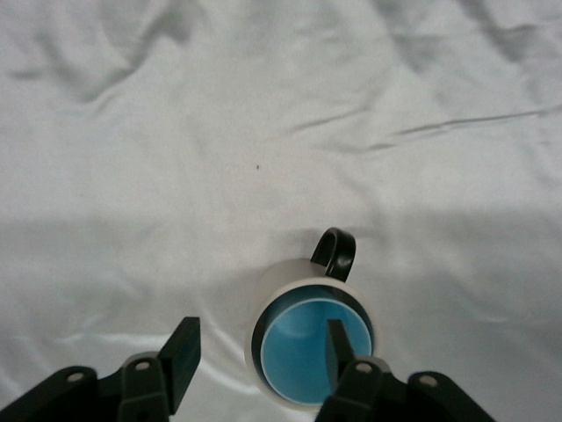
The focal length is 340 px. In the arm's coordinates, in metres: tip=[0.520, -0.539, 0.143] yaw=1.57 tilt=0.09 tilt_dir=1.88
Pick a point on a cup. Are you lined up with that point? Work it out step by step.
Cup: pixel (301, 294)
Where the gripper would land: (260, 316)
Gap right in the picture ≈ 0.026 m
Gap up in the picture ≈ 0.011 m
Picture right, in the arm's axes = (cos(yaw), sin(yaw)) = (cos(1.57), sin(1.57)) = (0.001, 1.000)
Picture up, in the arm's axes = (-sin(yaw), cos(yaw)) = (-1.000, 0.001)
Move = gap right * picture right + gap up * picture up = 0.026 * (0.001, 1.000) + 0.011 * (-1.000, 0.001) = (-0.011, 0.026) m
New position = tip + move = (0.520, -0.539) + (-0.011, 0.026) = (0.509, -0.513) m
Length of the move = sqrt((-0.011)^2 + 0.026^2) = 0.028 m
Lined up (within 0.02 m)? 0.028 >= 0.02, so no
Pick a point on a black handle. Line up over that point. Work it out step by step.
Black handle: pixel (335, 252)
Where the gripper would land: (260, 316)
Gap right in the picture ≈ 0.054 m
Gap up in the picture ≈ 0.031 m
Picture right, in the arm's axes = (cos(yaw), sin(yaw)) = (cos(1.57), sin(1.57)) = (0.001, 1.000)
Picture up, in the arm's axes = (-sin(yaw), cos(yaw)) = (-1.000, 0.001)
Move = gap right * picture right + gap up * picture up = 0.054 * (0.001, 1.000) + 0.031 * (-1.000, 0.001) = (-0.031, 0.054) m
New position = tip + move = (0.520, -0.539) + (-0.031, 0.054) = (0.489, -0.485) m
Length of the move = sqrt((-0.031)^2 + 0.054^2) = 0.062 m
Lined up to begin with (within 0.02 m)? 0.062 >= 0.02, so no
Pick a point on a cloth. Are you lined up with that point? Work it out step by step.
Cloth: pixel (186, 140)
Where the gripper would land: (260, 316)
Gap right in the picture ≈ -0.059 m
Gap up in the picture ≈ 0.120 m
Picture right, in the arm's axes = (cos(yaw), sin(yaw)) = (cos(1.57), sin(1.57)) = (0.001, 1.000)
Picture up, in the arm's axes = (-sin(yaw), cos(yaw)) = (-1.000, 0.001)
Move = gap right * picture right + gap up * picture up = -0.059 * (0.001, 1.000) + 0.120 * (-1.000, 0.001) = (-0.120, -0.059) m
New position = tip + move = (0.520, -0.539) + (-0.120, -0.059) = (0.400, -0.598) m
Length of the move = sqrt((-0.120)^2 + (-0.059)^2) = 0.134 m
Lined up (within 0.02 m)? 0.134 >= 0.02, so no
